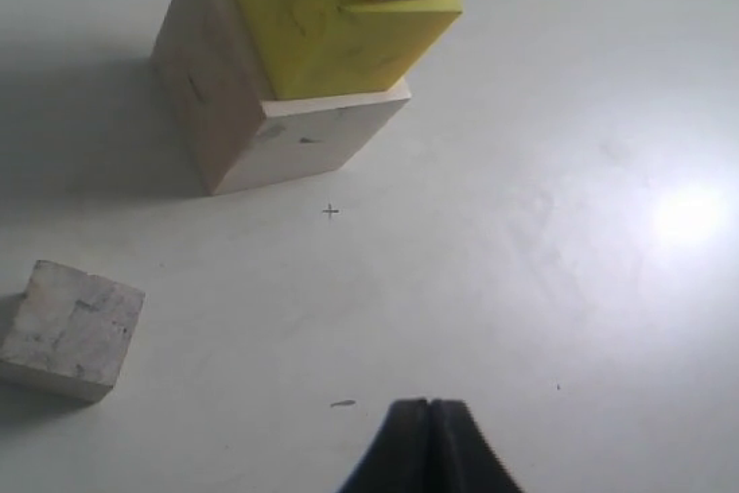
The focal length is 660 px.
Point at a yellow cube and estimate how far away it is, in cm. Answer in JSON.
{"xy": [327, 39], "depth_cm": 24.3}
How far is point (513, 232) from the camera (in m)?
0.438
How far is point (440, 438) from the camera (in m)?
0.099
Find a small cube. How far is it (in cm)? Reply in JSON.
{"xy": [63, 346], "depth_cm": 23.8}
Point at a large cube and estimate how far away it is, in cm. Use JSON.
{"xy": [252, 140], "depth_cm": 28.5}
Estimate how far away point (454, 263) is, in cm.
40.2
